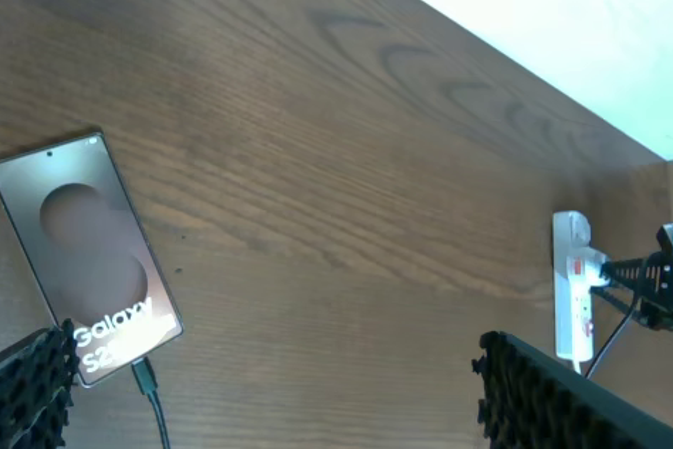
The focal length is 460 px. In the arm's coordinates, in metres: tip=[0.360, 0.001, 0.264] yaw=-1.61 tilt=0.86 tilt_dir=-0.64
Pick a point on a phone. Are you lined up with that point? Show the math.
Phone: at (66, 199)
Going straight down, the gripper lands at: (72, 311)
Gap right in the image ~ -0.012 m
Gap up in the image ~ 0.076 m
Image right, in the arm's axes = (cos(yaw), sin(yaw)) = (cos(-1.61), sin(-1.61)) = (-0.039, -0.999)
Image up, in the arm's axes = (-sin(yaw), cos(yaw)) = (0.999, -0.039)
Move = gap right * image right + gap up * image up = -0.012 * (-0.039, -0.999) + 0.076 * (0.999, -0.039) = (0.076, 0.009) m
Goal = tip + move = (0.360, 0.001) + (0.076, 0.009) = (0.436, 0.010) m
Distance to move = sqrt(0.076**2 + 0.009**2) = 0.077 m
Lined up (within 0.02 m)? 0.077 >= 0.02, so no
